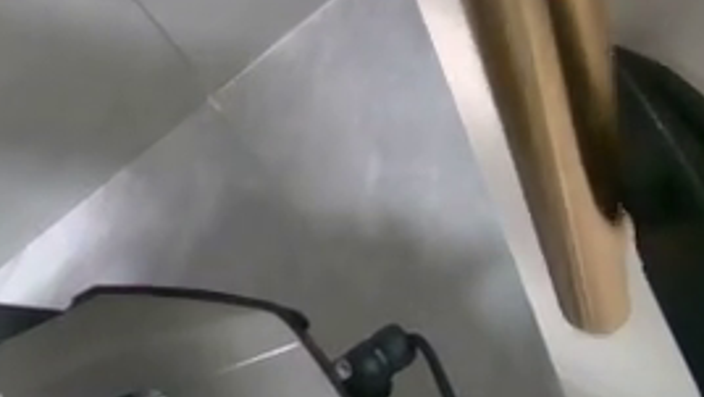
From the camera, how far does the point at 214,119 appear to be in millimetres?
882

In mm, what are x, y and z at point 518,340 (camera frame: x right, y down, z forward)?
(124, 107, 717)

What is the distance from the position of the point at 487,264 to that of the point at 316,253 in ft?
0.489

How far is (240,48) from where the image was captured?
877 millimetres

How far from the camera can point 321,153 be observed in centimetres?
82.7

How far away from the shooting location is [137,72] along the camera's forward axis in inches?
32.79

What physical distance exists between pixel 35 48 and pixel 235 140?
0.222m

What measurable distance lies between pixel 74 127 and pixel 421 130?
344 millimetres

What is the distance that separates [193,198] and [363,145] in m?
0.181

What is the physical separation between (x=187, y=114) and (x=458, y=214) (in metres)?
0.311

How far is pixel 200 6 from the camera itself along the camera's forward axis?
80.9 centimetres

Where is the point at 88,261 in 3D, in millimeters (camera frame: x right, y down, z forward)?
(-275, 67, 878)

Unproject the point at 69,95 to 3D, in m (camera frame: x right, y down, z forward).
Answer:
(-0.276, -0.099, 0.808)

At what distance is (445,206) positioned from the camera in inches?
30.27

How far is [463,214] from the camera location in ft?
2.502

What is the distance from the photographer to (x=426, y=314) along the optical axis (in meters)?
0.746

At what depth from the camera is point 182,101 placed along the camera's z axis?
2.912 feet

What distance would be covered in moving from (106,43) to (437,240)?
0.350 meters
